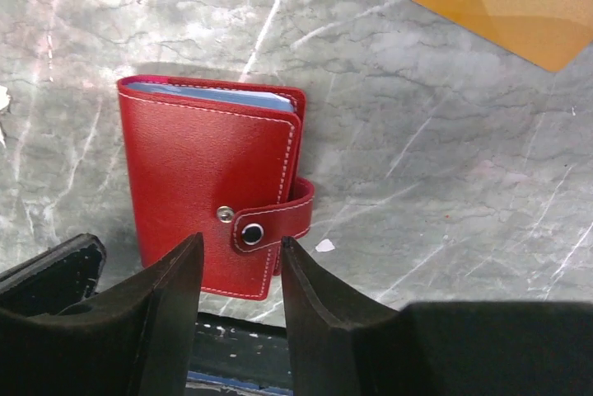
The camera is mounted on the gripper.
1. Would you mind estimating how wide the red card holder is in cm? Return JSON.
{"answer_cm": 7.9}
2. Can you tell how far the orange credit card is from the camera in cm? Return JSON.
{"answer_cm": 12.3}
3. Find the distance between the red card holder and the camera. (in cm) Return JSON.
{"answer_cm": 14.7}
